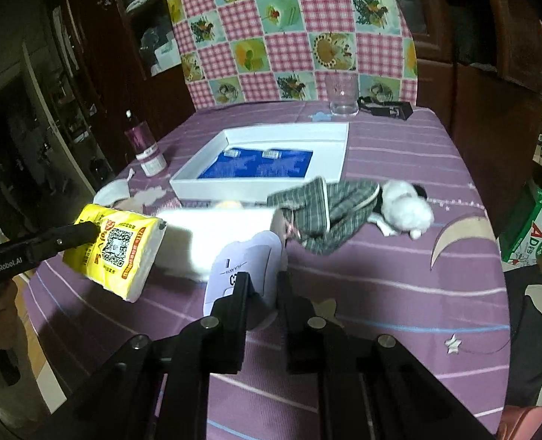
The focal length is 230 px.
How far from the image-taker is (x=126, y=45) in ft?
2.10

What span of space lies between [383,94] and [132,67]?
102.2 centimetres

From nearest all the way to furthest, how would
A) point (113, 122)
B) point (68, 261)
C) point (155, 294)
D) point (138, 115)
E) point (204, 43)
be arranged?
point (68, 261), point (155, 294), point (204, 43), point (138, 115), point (113, 122)

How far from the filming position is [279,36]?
1.561 feet

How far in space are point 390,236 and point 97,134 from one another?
178.9cm

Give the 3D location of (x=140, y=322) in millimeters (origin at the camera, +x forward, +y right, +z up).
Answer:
(213, -148, -118)

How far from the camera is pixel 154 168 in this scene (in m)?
0.46

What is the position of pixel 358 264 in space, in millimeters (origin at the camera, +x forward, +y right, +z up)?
(218, 89, -45)

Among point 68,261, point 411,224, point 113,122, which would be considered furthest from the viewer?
point 113,122

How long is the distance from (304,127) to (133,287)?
38.7 cm

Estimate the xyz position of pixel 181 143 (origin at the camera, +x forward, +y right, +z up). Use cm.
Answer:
(59.6, -25.2, 21.8)

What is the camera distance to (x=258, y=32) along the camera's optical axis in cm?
48.1

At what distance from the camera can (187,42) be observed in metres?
0.56

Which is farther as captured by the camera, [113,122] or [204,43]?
[113,122]

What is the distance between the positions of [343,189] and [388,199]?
59 mm

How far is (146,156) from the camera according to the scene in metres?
0.43

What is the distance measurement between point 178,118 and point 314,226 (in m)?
0.91

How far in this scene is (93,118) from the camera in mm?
1088

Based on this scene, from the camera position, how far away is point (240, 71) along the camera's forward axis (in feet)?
2.02

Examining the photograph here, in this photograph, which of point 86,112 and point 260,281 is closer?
point 260,281

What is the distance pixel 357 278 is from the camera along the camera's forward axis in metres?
0.21

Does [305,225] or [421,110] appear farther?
[421,110]

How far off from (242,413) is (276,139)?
446 mm
